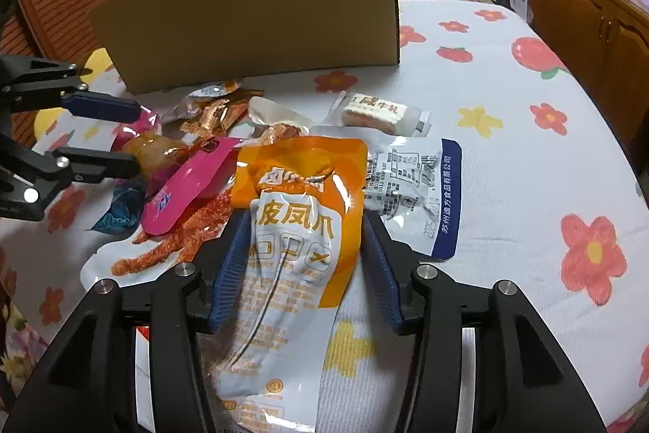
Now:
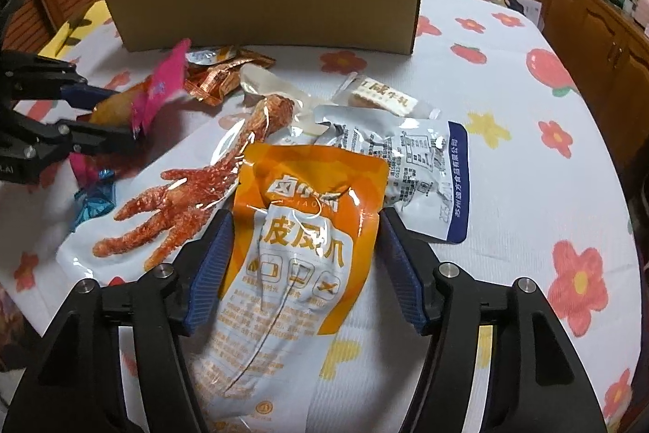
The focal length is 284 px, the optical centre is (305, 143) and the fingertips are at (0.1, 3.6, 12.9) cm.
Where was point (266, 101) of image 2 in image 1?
[270, 130]
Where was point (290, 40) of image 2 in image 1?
[284, 67]
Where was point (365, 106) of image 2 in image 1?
[357, 125]
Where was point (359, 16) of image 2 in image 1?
[343, 36]
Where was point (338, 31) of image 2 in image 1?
[326, 52]
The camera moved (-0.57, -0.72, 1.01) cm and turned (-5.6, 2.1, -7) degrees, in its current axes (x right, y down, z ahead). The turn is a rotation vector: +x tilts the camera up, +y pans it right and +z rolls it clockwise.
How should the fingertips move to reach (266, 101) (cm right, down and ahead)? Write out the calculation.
Match in image 1: (270, 130)
Lens distortion: small
Without the rotation = (270, 130) rotated by (5.6, -2.1, 7) degrees = (263, 97)
Shift in y = 97 - 101 = -4 px, too small to triangulate
Estimated depth: about 14.6 cm
Right of the camera = (x - centre x) * depth / focal length = (266 - 305) * 14.6 / 284 = -2.0 cm
Down from the camera = (y - centre y) * depth / focal length = (101 - 143) * 14.6 / 284 = -2.2 cm
From the fingertips = (right, down, depth) - fingertips = (-2.0, -2.2, 14.6) - (0.1, 3.6, 12.9) = (-2.1, -5.8, 1.7) cm
Would the fingertips close on that exact spot? no
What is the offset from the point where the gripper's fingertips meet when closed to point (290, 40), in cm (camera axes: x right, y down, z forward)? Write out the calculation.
Match in image 1: (284, 67)
Lens distortion: small
Without the rotation = (284, 67) rotated by (5.6, -2.1, 7) degrees = (284, 33)
Shift in y = 33 - 40 = -7 px, too small to triangulate
Estimated depth: about 22.4 cm
Right of the camera: about -1.2 cm
Down from the camera: about -8.6 cm
From the fingertips = (right, down, depth) - fingertips = (-1.2, -8.6, 22.4) - (0.1, 3.6, 12.9) = (-1.3, -12.2, 9.5) cm
Would the fingertips close on that exact spot? no
